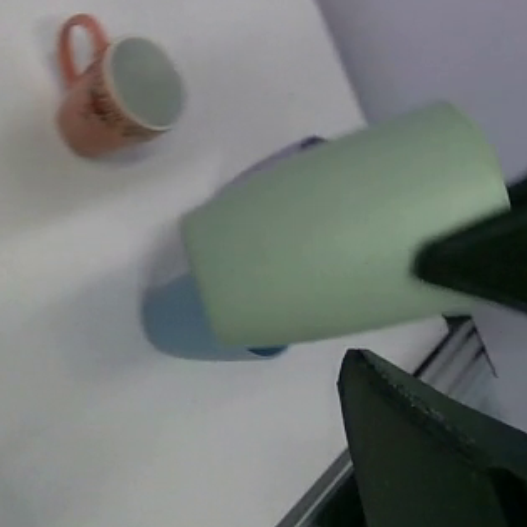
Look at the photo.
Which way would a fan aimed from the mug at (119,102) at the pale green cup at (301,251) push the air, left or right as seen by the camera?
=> right
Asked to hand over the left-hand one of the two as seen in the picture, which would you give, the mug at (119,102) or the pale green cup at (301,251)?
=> the mug
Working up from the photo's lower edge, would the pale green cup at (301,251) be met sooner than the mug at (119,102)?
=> yes
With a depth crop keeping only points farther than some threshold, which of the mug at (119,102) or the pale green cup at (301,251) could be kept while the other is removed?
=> the mug
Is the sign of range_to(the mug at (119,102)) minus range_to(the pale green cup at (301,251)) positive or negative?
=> positive
